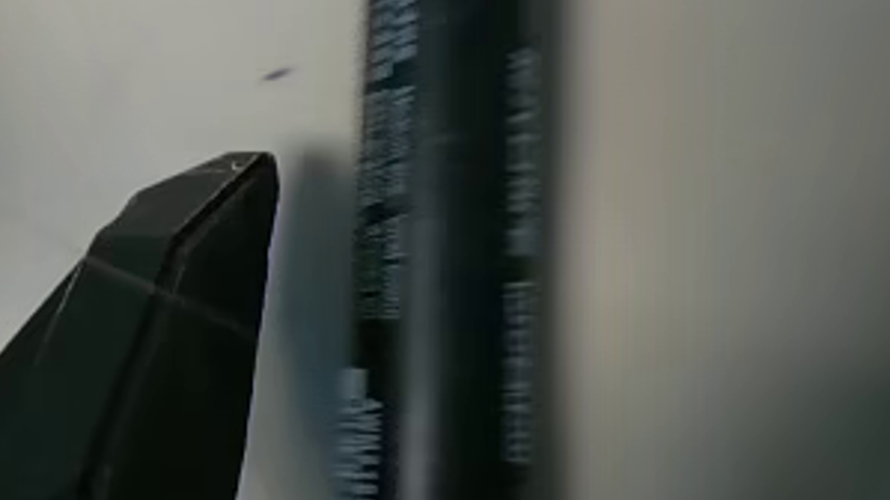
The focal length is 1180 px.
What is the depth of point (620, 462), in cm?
12.2
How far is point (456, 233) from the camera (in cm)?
11.1
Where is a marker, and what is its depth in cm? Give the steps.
Position in the image: (433, 453)
Edges: (364, 84), (536, 90)
Apparent span = sqrt((536 - 364)^2 + (90 - 84)^2) = 172 px
True span: about 1.7 cm
Depth = focal length * true span / apparent span = 1180 * 1.7 / 172 = 11.7 cm
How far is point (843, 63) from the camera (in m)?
0.13
